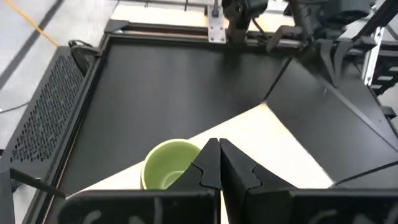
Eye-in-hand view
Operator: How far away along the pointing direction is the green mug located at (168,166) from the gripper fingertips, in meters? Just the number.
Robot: 0.156
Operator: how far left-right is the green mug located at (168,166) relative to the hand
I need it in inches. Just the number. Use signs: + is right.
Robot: -2.3
